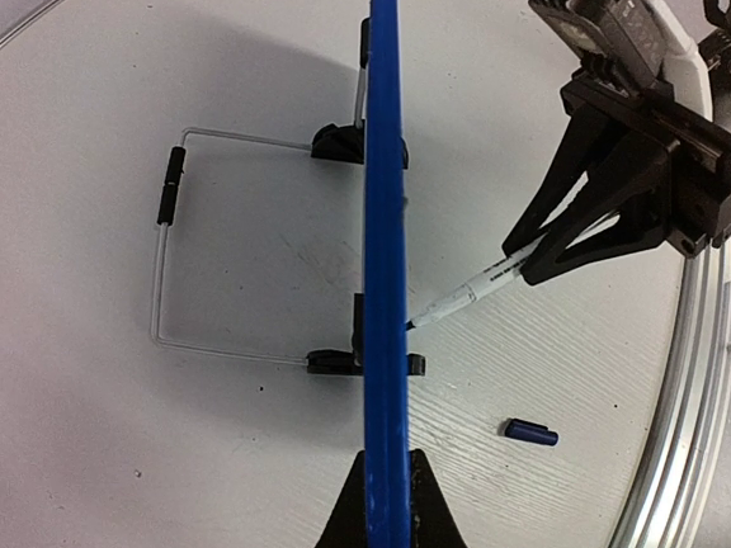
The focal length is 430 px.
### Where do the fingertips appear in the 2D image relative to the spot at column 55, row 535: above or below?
In the 2D image, the fingertips are above the spot at column 55, row 535.

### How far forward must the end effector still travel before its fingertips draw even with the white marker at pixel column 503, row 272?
0.105 meters or so.

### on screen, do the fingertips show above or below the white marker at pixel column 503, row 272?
In the picture, the fingertips are below the white marker at pixel column 503, row 272.

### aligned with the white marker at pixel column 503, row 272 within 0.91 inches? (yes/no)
No.

